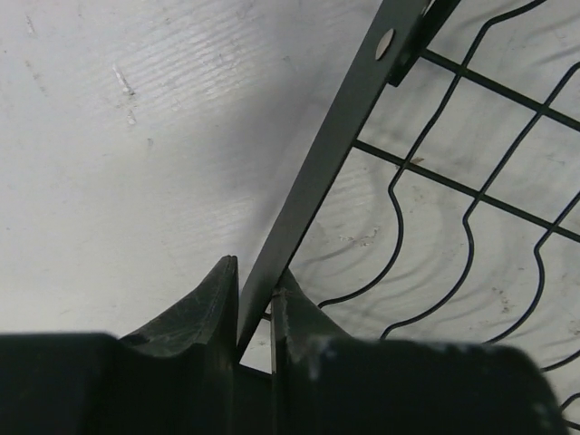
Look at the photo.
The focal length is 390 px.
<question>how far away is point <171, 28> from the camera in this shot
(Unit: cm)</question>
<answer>15.2 cm</answer>
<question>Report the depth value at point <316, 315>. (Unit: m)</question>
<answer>0.091 m</answer>
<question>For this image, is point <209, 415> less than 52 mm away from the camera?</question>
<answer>No</answer>
